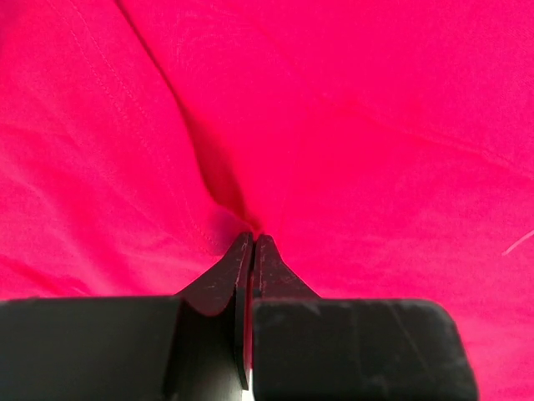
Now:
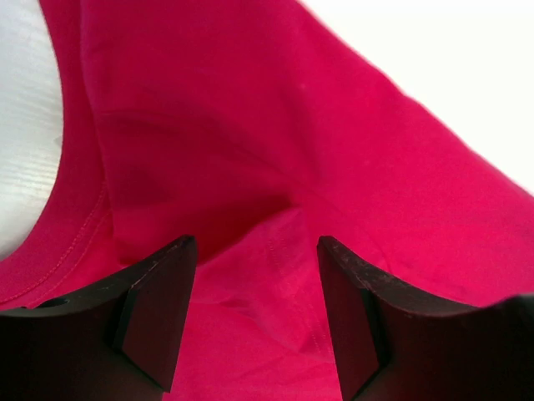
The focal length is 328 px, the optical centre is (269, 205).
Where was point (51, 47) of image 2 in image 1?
out of view
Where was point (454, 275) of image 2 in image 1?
out of view
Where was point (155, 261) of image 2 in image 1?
on the gripper
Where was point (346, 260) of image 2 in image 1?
on the gripper
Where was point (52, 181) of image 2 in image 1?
out of view
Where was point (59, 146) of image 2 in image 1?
out of view
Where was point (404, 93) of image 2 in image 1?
out of view
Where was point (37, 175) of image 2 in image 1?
out of view
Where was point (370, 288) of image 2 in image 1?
on the gripper
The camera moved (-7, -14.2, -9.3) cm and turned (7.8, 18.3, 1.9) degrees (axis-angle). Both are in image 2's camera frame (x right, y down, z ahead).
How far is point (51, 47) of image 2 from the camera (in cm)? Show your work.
Same point in image 1: out of view, so can't triangulate
Estimated depth ≈ 13.0 cm
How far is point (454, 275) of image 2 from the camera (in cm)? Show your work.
Same point in image 1: out of view, so can't triangulate
Estimated depth ≈ 26.4 cm
